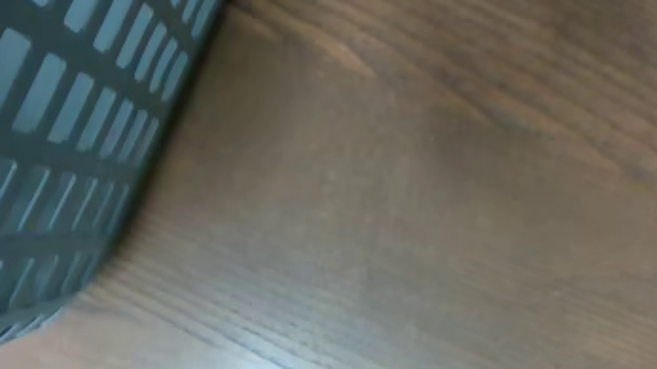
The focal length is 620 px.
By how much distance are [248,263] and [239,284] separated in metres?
0.01

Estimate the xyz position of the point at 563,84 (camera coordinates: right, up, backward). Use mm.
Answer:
(143, 62, -364)

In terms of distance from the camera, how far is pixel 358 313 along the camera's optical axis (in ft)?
1.18

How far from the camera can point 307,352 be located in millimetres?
360

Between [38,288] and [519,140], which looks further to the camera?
[519,140]

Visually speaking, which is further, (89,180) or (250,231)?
(250,231)

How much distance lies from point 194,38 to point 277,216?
10.5cm

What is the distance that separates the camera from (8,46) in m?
0.20

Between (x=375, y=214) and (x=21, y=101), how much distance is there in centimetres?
19.8

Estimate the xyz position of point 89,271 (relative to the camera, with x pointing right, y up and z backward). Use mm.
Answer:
(-126, -48, -355)

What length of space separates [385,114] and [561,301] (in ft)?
0.51

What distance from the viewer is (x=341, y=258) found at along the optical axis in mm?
364

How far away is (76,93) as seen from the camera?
25.1 cm

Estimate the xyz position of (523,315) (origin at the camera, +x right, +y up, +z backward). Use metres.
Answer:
(0.117, -0.078, -0.352)

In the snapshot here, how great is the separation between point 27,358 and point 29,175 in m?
0.18

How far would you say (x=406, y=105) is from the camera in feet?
1.22

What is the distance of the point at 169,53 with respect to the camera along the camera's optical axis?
12.76 inches

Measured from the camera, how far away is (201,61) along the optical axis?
15.09 inches

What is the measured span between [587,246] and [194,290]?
0.23 metres

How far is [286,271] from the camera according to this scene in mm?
366
